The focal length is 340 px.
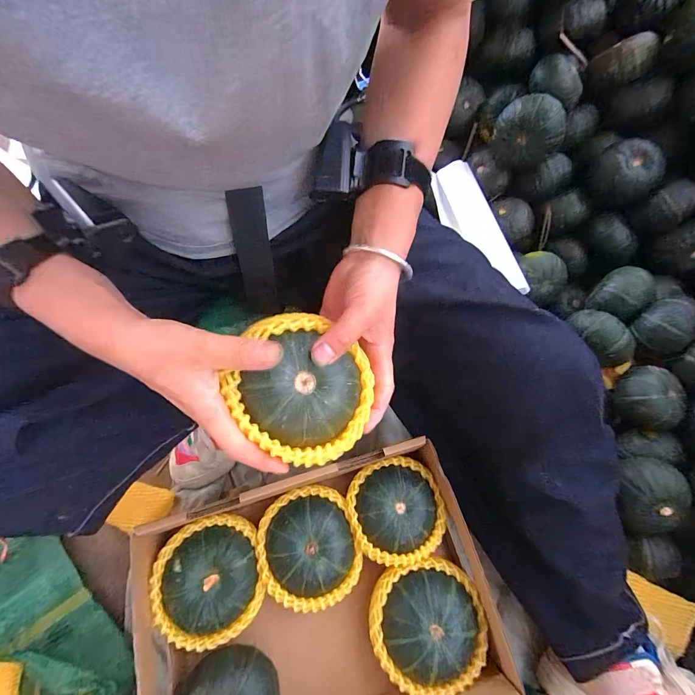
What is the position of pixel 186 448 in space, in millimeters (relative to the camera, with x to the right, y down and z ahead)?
(-240, 151, 511)

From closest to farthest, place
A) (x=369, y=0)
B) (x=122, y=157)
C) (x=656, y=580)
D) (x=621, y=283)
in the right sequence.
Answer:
(x=369, y=0), (x=122, y=157), (x=656, y=580), (x=621, y=283)

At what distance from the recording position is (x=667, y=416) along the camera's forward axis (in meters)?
0.467

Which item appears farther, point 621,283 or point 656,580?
point 621,283

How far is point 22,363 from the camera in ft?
0.927

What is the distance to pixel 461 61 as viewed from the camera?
288mm

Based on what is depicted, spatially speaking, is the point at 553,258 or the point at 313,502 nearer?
the point at 313,502

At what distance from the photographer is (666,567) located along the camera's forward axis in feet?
1.453

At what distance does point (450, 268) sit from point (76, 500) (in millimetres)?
480

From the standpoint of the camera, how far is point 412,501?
400mm

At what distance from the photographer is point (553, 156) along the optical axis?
580 millimetres

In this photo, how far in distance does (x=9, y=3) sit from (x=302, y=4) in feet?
0.371

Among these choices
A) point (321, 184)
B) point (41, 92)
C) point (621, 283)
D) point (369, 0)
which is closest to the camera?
point (41, 92)

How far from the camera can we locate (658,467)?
1.428 ft

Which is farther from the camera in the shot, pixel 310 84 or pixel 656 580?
pixel 656 580

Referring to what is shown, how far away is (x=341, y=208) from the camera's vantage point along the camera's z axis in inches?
13.67

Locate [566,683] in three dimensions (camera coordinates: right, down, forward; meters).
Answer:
(0.263, 0.404, 0.412)

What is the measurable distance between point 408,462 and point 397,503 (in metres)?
0.052

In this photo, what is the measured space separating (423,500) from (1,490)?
1.372 feet

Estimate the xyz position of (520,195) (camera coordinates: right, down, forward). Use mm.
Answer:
(310, -273, 617)

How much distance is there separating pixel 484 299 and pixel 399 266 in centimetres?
9.7

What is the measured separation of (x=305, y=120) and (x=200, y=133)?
6.6cm

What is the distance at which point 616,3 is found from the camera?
574 millimetres
